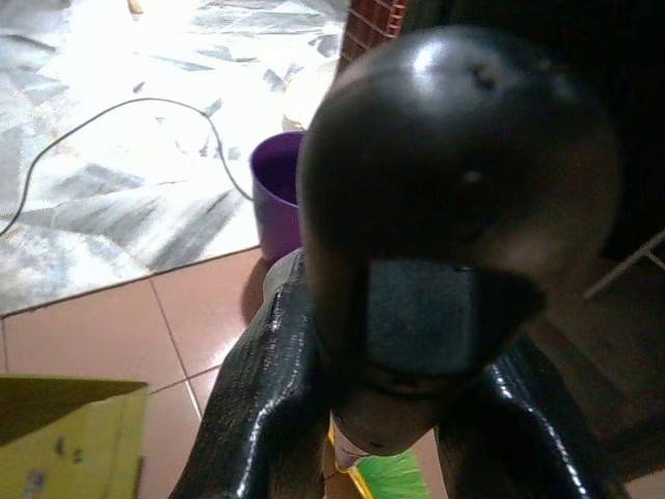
* **line length the surface at (181,358) to the surface at (118,257):** 31 centimetres
* **depth of the surface at (118,257):** 100 centimetres
* **depth at the surface at (372,420):** 7 centimetres
* **depth to the surface at (179,180):** 122 centimetres
* **the surface at (372,420) → the surface at (33,145) length:** 146 centimetres
* **the surface at (181,358) distance from lens:** 87 centimetres
